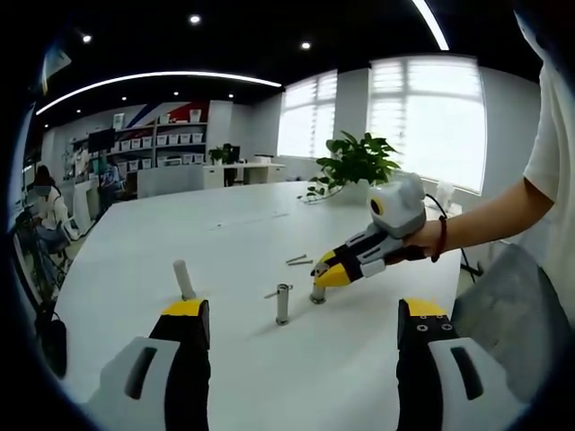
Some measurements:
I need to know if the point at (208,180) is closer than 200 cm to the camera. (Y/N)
N
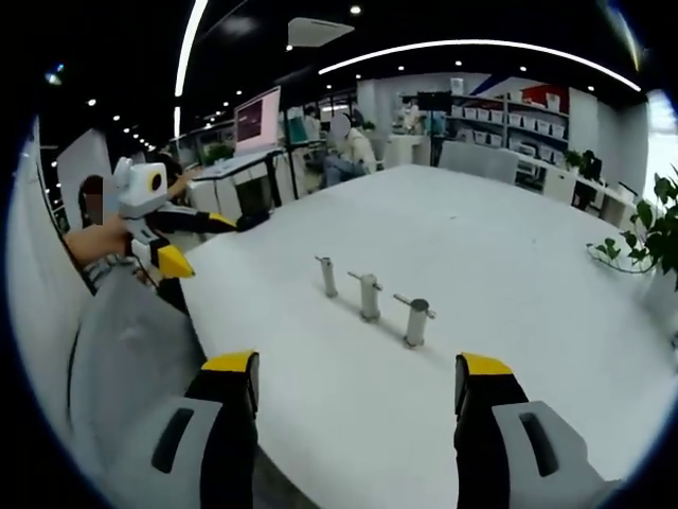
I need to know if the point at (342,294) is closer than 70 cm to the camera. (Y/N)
Y
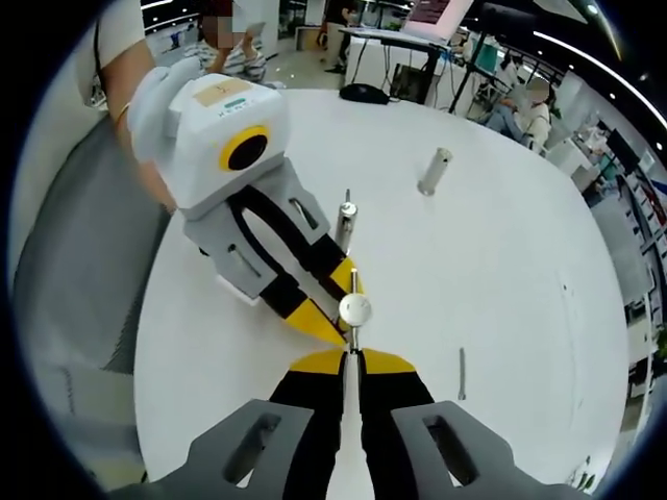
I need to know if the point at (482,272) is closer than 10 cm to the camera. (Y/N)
N
